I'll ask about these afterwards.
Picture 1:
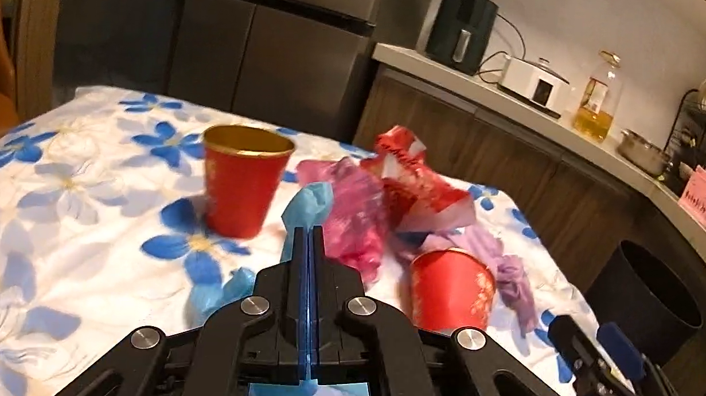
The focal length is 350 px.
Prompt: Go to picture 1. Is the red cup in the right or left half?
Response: left

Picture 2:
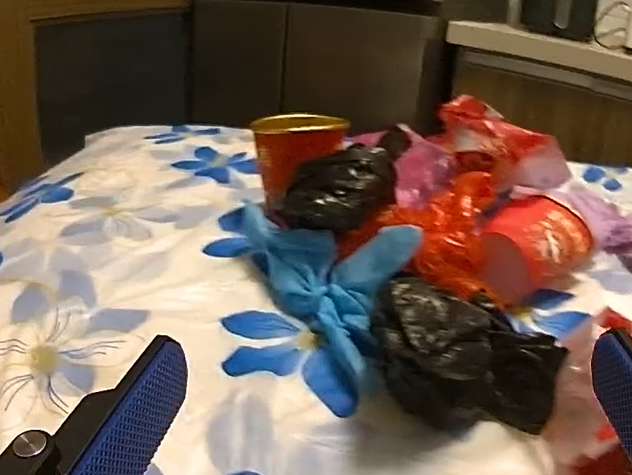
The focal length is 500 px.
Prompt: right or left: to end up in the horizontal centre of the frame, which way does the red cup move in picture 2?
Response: left

